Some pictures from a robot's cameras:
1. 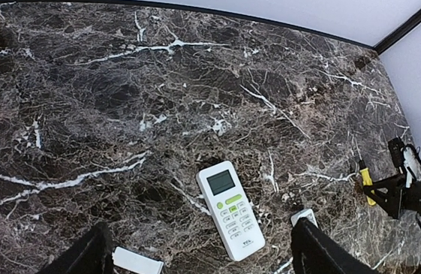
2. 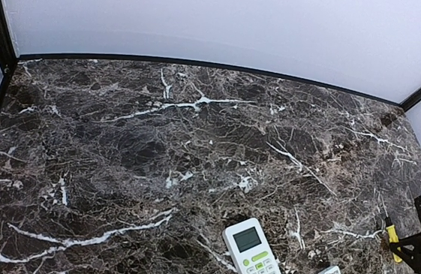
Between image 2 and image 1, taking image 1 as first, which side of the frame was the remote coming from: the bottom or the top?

the top

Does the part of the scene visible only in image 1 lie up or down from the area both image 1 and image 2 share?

down

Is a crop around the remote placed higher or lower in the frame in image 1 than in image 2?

higher

